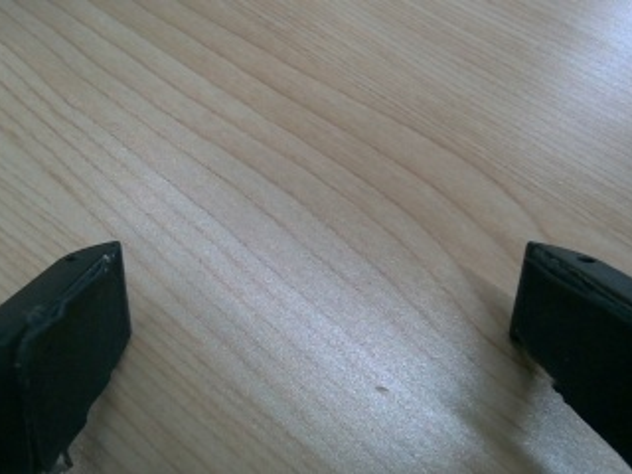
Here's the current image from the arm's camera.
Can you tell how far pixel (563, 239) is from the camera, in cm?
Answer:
11.5 cm.
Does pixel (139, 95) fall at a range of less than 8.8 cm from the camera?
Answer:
Nope.
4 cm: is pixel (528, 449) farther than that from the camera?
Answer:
Yep.
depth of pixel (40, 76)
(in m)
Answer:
0.131 m.
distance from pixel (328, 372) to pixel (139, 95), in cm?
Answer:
10.0 cm.
